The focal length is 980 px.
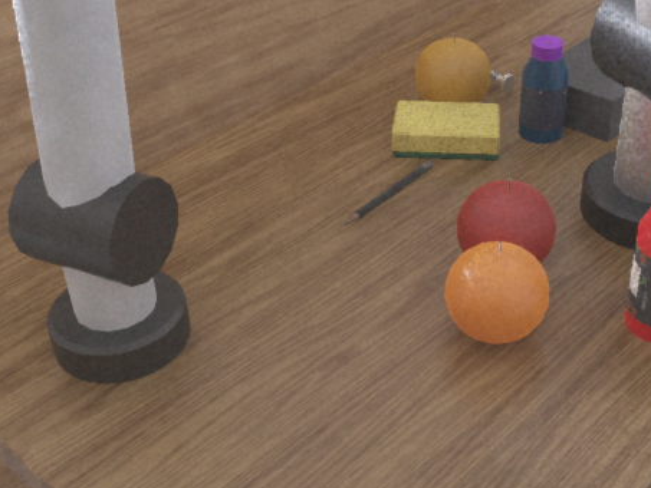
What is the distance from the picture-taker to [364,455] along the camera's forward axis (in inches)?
25.46

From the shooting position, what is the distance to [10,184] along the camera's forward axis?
1088 millimetres

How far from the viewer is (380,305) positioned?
0.769 m

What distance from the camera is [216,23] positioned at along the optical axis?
1198mm

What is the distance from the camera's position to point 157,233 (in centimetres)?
68.5

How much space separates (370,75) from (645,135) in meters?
0.397

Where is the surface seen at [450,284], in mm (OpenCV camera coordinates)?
(91, 30, 706)

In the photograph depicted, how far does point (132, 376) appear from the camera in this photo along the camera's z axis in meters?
0.712

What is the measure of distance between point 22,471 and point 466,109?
527 mm

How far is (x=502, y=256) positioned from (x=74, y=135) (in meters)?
0.302

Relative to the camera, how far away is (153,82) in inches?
45.96

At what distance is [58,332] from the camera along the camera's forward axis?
713mm

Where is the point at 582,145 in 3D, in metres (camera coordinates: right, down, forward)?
(0.254, -0.097, 0.947)
